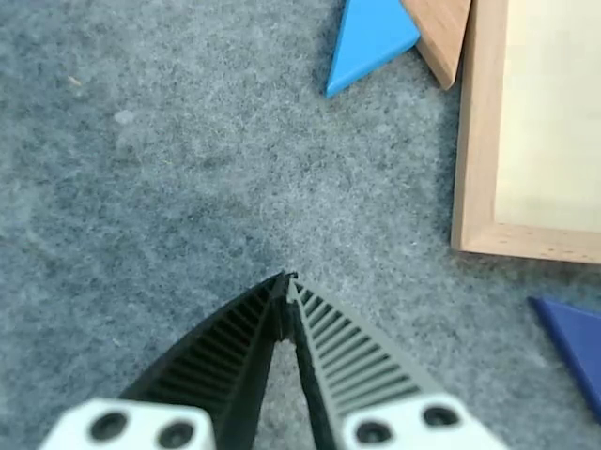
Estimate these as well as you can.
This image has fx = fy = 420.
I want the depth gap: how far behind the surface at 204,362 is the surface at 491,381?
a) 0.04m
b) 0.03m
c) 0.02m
a
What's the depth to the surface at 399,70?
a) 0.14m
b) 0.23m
a
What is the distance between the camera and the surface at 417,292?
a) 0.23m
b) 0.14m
b
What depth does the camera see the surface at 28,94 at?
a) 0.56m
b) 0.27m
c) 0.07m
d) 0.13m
d
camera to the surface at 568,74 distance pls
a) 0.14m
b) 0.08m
a
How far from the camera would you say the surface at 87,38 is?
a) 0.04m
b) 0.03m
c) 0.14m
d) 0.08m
c
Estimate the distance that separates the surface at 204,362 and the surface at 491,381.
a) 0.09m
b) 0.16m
a
